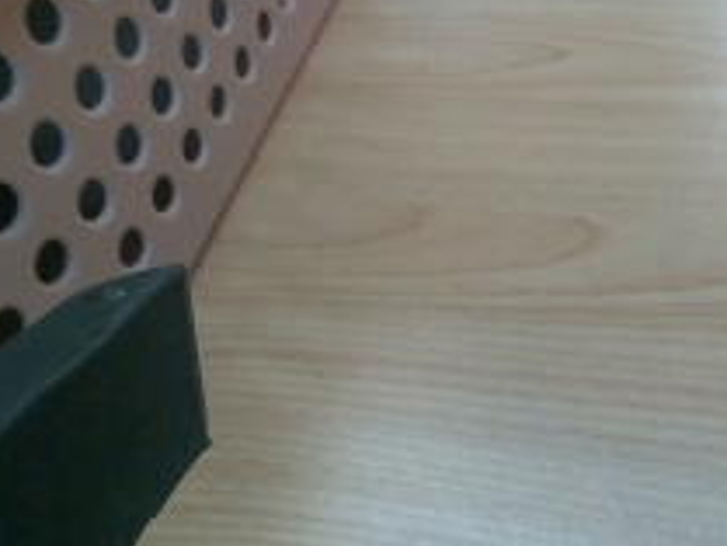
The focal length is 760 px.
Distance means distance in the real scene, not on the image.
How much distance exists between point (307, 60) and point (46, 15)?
0.331 feet

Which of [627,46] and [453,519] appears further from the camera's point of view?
[627,46]

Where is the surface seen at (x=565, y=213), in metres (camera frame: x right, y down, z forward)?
(0.047, -0.014, 0.170)

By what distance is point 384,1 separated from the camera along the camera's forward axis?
0.241 m

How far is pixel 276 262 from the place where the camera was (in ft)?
0.615

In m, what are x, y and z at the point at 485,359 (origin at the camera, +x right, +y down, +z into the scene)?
(0.025, 0.018, 0.154)

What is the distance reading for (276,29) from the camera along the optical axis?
0.212m

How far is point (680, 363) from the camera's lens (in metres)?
0.140

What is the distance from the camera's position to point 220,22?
191mm

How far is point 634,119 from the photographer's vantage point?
180 mm

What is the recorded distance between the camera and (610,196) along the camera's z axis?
0.554 ft

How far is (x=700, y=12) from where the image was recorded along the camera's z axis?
0.643 ft

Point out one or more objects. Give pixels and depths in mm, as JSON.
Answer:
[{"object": "perforated basket", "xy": [29, 119], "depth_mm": 141}]

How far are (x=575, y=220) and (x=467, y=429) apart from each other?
55mm

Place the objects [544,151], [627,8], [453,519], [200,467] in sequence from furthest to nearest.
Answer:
[627,8], [544,151], [200,467], [453,519]

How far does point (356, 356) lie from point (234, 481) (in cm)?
3.4

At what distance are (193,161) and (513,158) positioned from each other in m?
0.077

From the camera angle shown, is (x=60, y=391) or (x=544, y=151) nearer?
(x=60, y=391)
